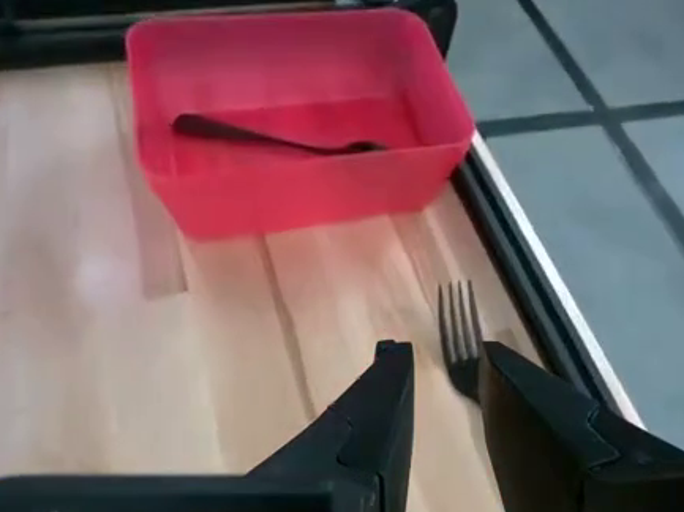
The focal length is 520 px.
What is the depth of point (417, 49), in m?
0.355
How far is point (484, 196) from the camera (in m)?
0.348
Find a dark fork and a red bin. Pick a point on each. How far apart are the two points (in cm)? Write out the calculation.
Dark fork: pixel (457, 335), depth ≈ 30.3 cm
Red bin: pixel (293, 117), depth ≈ 37.1 cm
Gap across the image ≈ 18.8 cm
Depth gap = 37.1 - 30.3 = 6.8 cm
Distance = sqrt(gap across the image^2 + depth gap^2) = sqrt(18.8^2 + 6.8^2) = 20.0 cm
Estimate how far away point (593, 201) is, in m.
1.545
